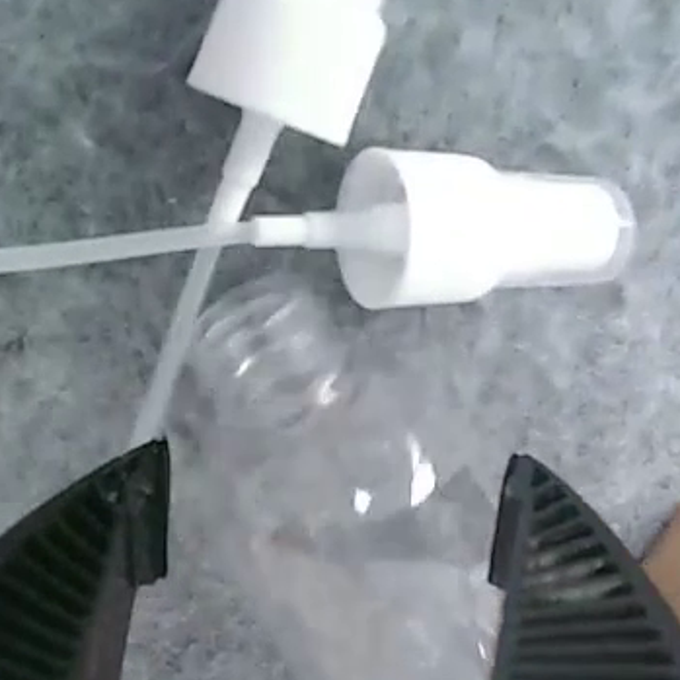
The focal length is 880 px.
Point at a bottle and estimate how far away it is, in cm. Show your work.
Pixel: (341, 503)
Endpoints: (248, 596), (457, 435)
Span in the image = sqrt((457 - 248)^2 + (596 - 435)^2) = 264 px
Physical span ≈ 4.9 cm
Distance from the camera = focal length * physical span / span in the image = 880 * 4.9 / 264 = 16.3 cm
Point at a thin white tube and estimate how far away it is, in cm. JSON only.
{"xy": [260, 133], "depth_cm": 12.2}
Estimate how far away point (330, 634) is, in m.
0.172
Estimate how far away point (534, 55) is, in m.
0.141
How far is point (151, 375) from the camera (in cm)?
14.3
